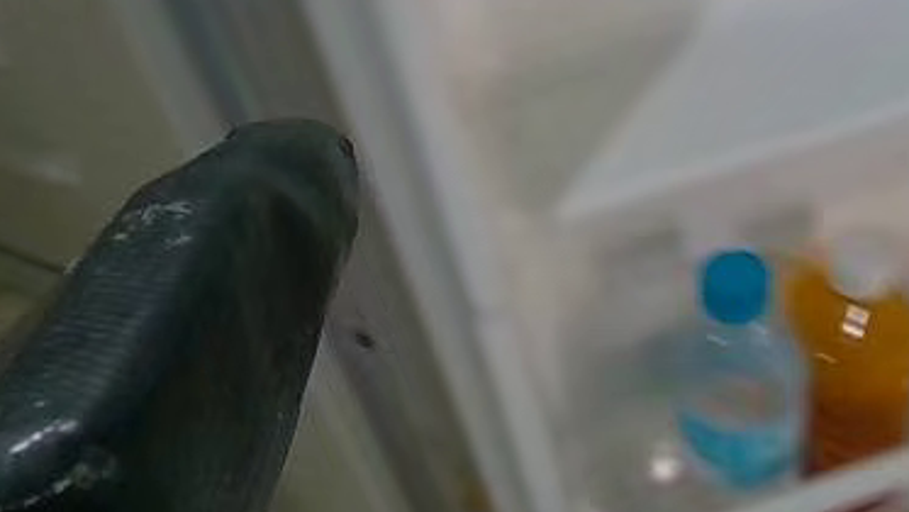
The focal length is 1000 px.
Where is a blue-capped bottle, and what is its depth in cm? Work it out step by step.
Location: (744, 374)
Endpoints: (681, 370), (802, 370)
Apparent size = 802 − 681 = 121 px
Actual size ≈ 5.5 cm
Distance from the camera = focal length × actual size ÷ apparent size = 1000 × 5.5 ÷ 121 = 45.5 cm
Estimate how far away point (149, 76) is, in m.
0.330
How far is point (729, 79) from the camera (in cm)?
34.7
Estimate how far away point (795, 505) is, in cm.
45.2
